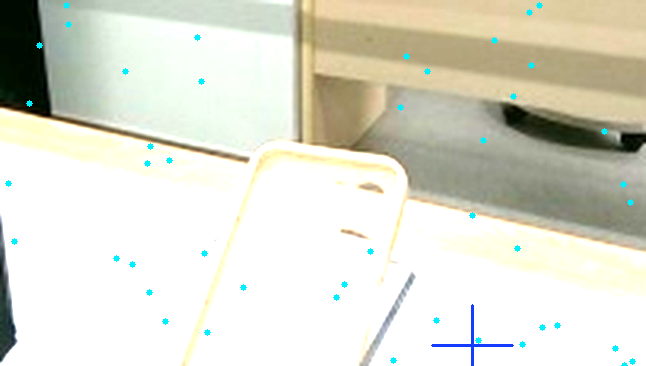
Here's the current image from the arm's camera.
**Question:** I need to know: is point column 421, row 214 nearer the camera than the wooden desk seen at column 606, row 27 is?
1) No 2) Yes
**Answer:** 2

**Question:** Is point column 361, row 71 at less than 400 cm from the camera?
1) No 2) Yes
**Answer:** 2

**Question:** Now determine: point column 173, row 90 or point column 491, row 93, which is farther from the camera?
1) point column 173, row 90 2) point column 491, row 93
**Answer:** 1

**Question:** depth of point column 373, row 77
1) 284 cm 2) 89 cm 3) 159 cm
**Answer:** 3

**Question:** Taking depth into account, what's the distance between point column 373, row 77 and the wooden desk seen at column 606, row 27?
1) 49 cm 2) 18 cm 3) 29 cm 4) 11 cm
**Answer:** 1

